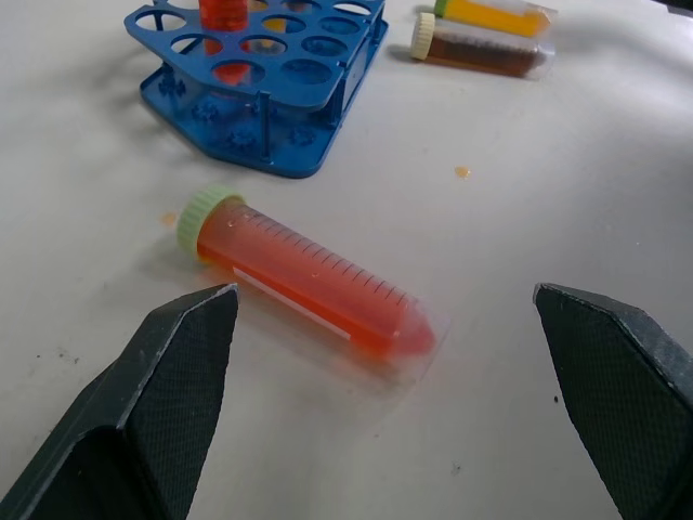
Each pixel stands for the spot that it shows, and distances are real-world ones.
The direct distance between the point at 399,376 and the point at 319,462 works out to four centimetres.
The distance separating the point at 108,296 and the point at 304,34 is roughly nineteen centimetres.
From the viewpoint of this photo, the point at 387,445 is fifteen centimetres away.
